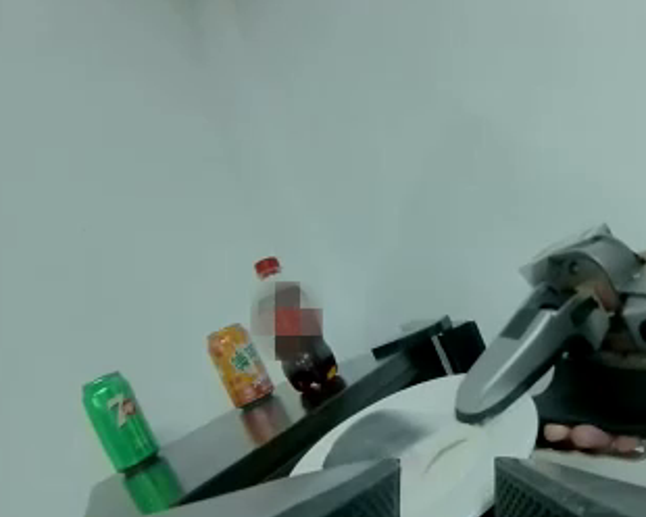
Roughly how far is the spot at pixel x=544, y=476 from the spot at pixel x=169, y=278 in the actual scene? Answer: Best guess: 71.0 cm.
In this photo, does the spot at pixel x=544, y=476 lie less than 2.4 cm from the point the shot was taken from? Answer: no
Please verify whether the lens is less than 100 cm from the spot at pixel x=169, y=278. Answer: yes
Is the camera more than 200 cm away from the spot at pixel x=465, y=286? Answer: no
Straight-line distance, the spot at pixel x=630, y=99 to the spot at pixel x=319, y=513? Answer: Close to 89.3 cm.
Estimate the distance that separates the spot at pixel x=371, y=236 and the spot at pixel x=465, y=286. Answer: The distance is about 26.1 cm.
